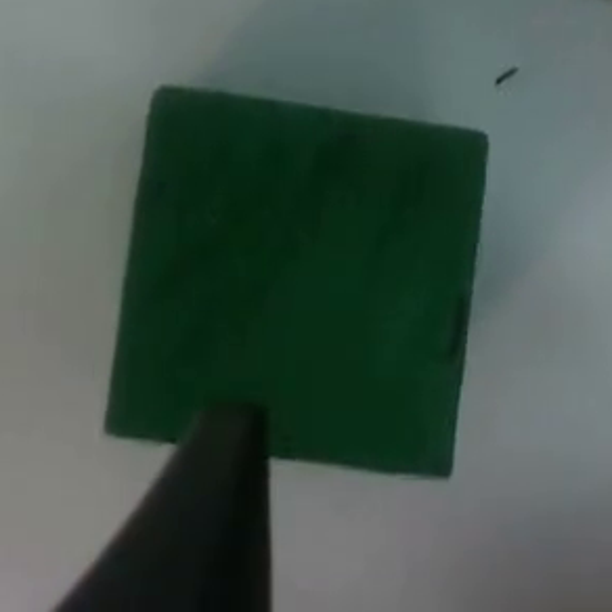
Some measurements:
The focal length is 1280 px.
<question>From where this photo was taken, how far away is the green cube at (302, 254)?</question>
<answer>~0.178 metres</answer>
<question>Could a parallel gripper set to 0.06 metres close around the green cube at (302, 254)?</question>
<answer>yes</answer>
